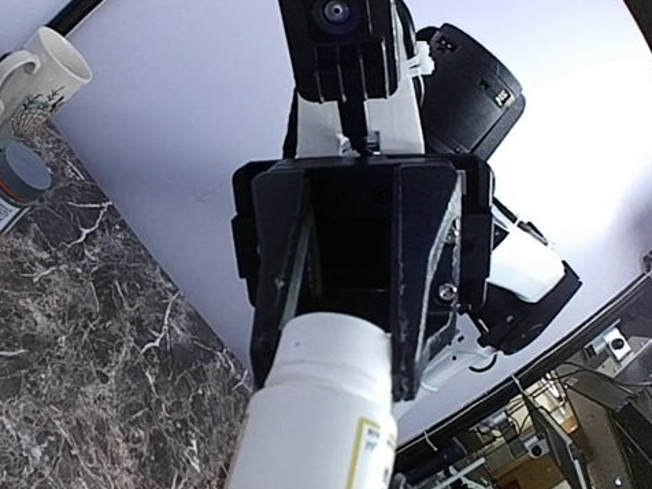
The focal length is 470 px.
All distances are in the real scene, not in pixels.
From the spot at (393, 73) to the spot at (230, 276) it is 672 mm.
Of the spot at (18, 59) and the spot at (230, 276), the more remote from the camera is the spot at (230, 276).
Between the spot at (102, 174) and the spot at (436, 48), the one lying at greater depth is the spot at (102, 174).
